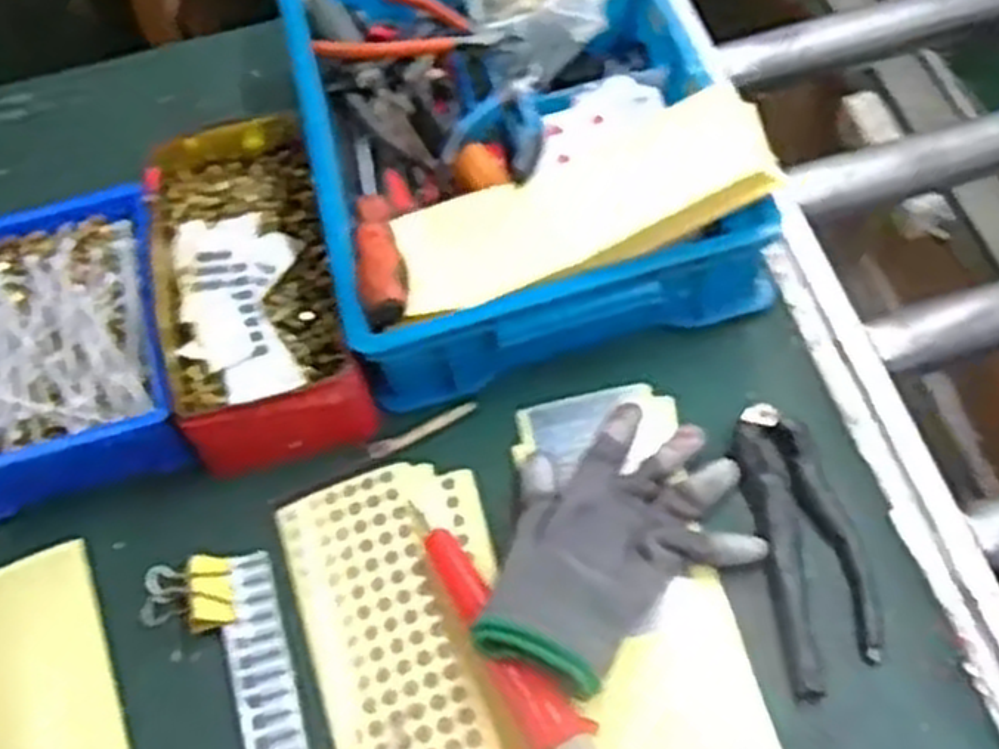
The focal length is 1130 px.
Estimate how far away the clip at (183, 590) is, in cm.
65.3
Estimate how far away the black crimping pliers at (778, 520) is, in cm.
66.4
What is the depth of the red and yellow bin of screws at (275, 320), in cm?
76.3
